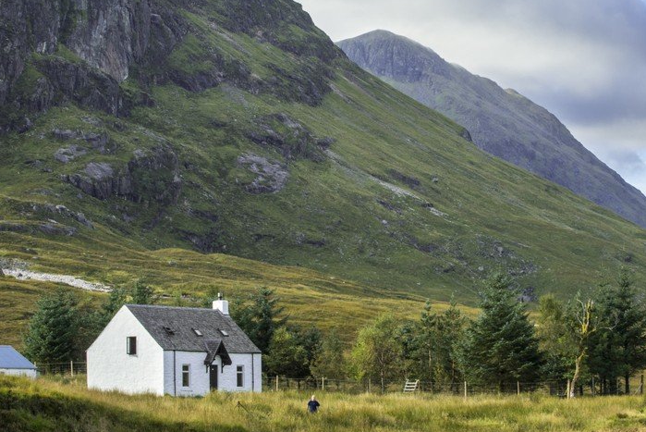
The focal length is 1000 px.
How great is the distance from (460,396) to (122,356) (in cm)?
2605

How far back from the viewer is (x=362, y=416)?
2254 inches

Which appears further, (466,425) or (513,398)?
(513,398)

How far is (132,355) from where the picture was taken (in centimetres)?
7690

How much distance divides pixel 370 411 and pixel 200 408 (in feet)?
32.5

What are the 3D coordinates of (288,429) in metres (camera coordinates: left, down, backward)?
(1.81, 11.34, -53.54)

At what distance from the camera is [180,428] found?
50.2 m

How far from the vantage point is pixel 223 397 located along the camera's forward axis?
213 feet

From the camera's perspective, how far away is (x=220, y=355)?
79598 millimetres

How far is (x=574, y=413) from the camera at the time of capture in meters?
62.7

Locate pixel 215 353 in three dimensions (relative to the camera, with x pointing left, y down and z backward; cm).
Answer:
(833, 1072, -7841)

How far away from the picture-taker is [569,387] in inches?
3071

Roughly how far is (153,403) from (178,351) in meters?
19.9

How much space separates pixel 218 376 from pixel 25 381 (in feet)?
95.9

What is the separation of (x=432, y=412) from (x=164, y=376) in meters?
23.2

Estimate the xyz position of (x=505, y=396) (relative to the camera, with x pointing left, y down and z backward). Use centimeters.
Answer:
(-1302, 1283, -7155)

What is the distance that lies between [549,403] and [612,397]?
8.02 meters

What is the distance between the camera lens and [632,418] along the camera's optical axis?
6039 centimetres

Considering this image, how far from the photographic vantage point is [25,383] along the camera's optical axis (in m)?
50.5

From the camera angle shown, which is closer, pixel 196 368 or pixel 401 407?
pixel 401 407

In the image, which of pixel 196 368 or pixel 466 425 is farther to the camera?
pixel 196 368
